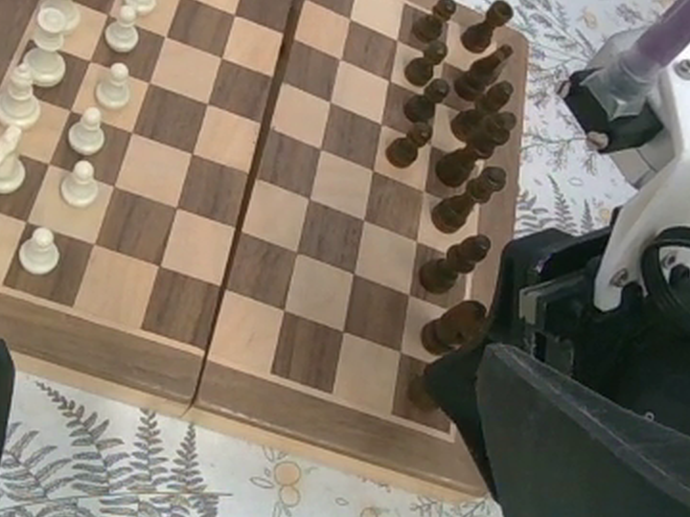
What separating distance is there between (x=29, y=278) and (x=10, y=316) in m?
0.018

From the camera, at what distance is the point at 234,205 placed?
383 millimetres

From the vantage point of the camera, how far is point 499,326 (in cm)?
28.5

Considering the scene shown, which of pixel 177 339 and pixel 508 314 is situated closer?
pixel 508 314

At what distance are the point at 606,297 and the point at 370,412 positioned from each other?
0.149 metres

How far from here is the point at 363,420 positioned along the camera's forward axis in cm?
36.6

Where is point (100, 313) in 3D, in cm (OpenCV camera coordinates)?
(-10.2, 2.3, 33.5)

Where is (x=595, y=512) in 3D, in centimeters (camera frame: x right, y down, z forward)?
(3.1, 3.2, 10.5)

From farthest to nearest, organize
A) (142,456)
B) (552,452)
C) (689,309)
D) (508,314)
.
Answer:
(142,456), (508,314), (689,309), (552,452)

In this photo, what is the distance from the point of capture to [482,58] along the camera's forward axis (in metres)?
0.456

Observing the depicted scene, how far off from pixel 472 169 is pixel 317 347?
0.132 meters

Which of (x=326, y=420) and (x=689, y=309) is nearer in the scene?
(x=689, y=309)

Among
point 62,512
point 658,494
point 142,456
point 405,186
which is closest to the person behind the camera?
point 658,494

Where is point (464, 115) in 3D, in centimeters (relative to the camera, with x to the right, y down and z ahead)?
(6.3, -7.7, 45.2)

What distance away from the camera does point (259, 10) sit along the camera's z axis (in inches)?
17.25

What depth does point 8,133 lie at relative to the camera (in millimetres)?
319

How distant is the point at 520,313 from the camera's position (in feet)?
0.841

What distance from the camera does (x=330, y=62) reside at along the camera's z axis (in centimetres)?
44.4

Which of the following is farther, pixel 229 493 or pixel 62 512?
pixel 229 493

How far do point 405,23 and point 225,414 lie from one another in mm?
258

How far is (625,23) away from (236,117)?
13.49 inches

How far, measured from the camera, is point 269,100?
0.422 meters

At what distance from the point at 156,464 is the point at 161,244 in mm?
95
